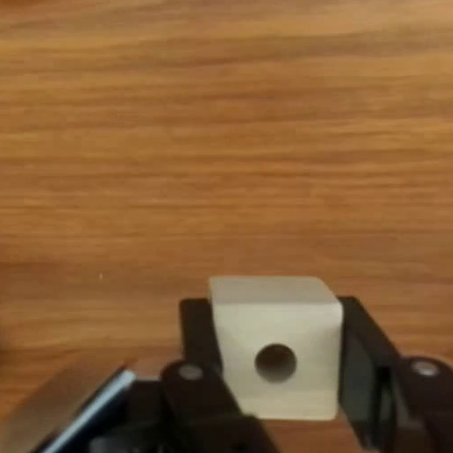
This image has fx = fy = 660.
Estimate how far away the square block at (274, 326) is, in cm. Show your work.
Actual span ~ 3.8 cm
Opposite edges: (271, 419), (277, 276)
Span in pixels = sqrt((277 - 271)**2 + (419 - 276)**2) = 143 px
Depth = focal length * actual span / span in pixels = 660 * 3.8 / 143 = 17.5 cm
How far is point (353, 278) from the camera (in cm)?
23.5
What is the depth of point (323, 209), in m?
0.228
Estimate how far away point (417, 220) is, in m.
0.227
